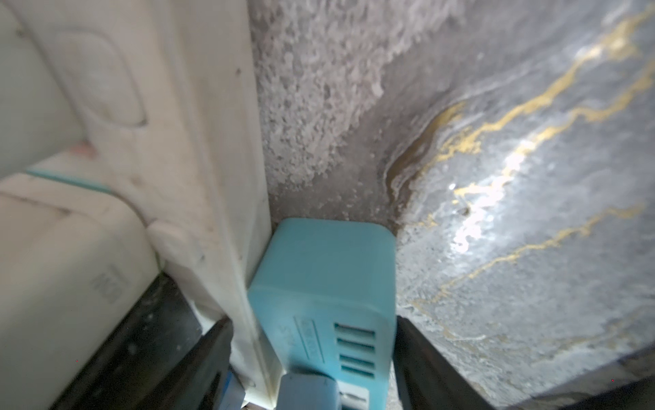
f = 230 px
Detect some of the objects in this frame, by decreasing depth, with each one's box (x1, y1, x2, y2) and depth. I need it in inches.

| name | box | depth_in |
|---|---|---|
| black plastic object | [393, 316, 493, 410] | 2.6 |
| black plastic object | [137, 318, 233, 410] | 2.6 |

